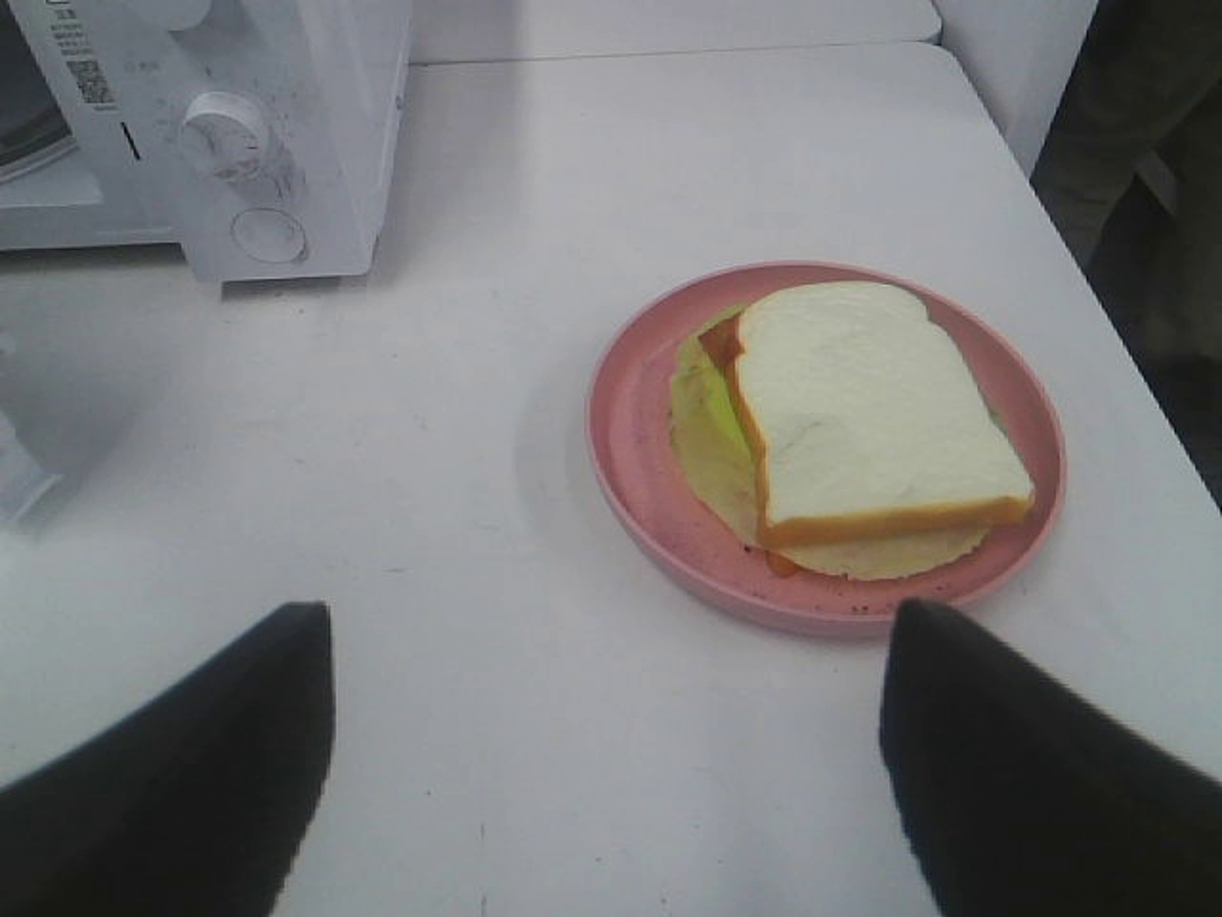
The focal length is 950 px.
Question: Is it a mistake to think the round button at pixel 264,234 is larger in real life than the pink plate at pixel 673,526?
Answer: Yes

Question: Sliding the camera sideways to centre the sandwich, which way should it move, left or right?
Answer: Right

Question: If the sandwich and the round button at pixel 264,234 traded places, would the sandwich then be on the right or left of the round button at pixel 264,234 in the photo?
Answer: Left

Question: Which of the sandwich or the round button at pixel 264,234 would throw a shadow covering less area if both stood equally far from a single light?
Answer: The round button

